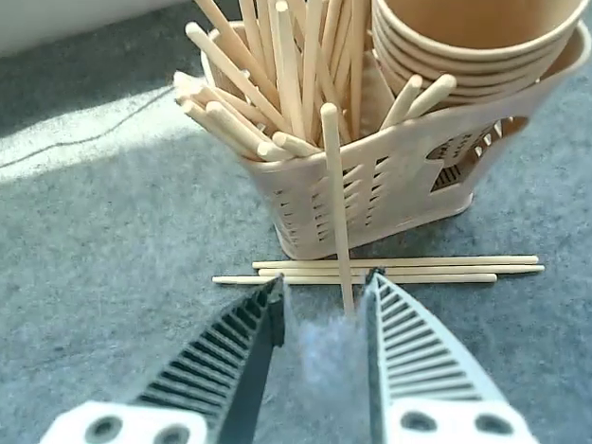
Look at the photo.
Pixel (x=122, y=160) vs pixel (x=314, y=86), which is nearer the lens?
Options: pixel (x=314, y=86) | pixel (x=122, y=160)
pixel (x=314, y=86)
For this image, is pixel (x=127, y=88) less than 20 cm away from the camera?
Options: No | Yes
No
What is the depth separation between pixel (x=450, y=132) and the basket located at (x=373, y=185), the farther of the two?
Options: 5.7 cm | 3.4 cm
3.4 cm
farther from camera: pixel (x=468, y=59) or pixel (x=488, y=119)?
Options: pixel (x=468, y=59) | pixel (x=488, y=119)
pixel (x=488, y=119)
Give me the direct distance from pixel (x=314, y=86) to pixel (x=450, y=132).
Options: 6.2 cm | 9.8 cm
6.2 cm
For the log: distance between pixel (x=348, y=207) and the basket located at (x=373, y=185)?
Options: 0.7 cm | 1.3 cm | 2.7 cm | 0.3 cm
2.7 cm
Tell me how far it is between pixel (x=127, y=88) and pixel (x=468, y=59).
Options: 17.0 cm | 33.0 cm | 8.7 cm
33.0 cm
